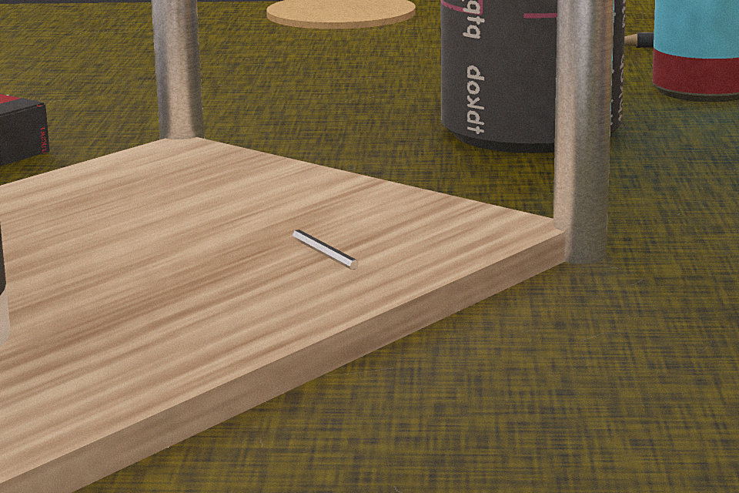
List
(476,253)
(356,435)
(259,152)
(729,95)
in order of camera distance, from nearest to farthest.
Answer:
1. (356,435)
2. (476,253)
3. (259,152)
4. (729,95)

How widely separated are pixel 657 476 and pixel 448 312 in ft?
0.410

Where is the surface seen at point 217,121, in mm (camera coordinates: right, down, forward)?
(-72, -59, 772)

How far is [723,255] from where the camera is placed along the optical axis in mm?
581

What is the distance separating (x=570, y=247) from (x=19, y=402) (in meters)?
0.215

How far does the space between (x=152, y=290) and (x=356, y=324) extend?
2.91 inches

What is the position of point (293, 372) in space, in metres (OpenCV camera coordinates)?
(-0.022, 0.037, 0.477)

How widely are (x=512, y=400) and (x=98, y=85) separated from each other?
438mm

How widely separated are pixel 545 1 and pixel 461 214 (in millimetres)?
133

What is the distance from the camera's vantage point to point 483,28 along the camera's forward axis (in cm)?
69.4

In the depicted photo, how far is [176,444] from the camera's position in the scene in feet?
1.457

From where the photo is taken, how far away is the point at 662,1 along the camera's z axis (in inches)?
30.98

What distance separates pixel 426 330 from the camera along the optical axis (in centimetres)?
51.9

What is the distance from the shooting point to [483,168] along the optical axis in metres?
0.690

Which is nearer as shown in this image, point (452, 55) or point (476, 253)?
point (476, 253)

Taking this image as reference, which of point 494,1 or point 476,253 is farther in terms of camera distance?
point 494,1

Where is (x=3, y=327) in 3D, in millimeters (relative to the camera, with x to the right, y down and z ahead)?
(-109, 24, 485)

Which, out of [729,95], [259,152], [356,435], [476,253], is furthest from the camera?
[729,95]

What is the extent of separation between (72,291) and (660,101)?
366 millimetres

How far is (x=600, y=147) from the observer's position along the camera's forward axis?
56.3 centimetres

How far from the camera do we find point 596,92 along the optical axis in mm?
556

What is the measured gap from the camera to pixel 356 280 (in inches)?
20.90

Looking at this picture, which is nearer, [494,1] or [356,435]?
[356,435]
